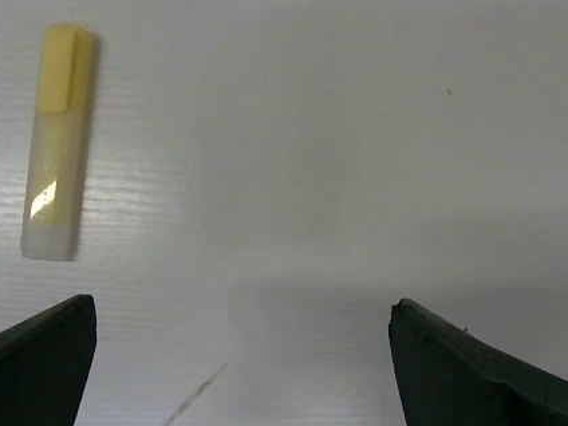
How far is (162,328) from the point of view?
0.879 ft

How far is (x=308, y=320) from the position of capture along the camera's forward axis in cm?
27.0

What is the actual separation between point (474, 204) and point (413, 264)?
0.044 meters

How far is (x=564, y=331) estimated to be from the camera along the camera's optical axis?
0.274 meters

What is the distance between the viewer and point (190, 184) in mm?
270

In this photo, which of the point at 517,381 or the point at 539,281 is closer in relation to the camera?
the point at 517,381

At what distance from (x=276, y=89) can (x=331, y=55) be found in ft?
0.108

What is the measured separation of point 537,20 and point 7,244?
29.7 cm

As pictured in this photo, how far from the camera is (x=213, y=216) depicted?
270 mm

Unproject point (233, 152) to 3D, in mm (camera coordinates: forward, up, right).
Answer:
(271, 31, -26)

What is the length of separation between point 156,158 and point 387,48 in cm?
13.1

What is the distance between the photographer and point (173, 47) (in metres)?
0.272

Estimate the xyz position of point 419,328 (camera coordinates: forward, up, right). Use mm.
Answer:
(120, -27, 31)

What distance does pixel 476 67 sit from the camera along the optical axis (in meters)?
0.276

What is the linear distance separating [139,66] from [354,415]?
212mm

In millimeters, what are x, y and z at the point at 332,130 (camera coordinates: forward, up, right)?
(273, 42, 25)

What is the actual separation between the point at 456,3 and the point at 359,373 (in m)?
0.196

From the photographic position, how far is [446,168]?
0.900 ft

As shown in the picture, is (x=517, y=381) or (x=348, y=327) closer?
(x=517, y=381)

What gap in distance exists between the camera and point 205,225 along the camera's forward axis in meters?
0.270
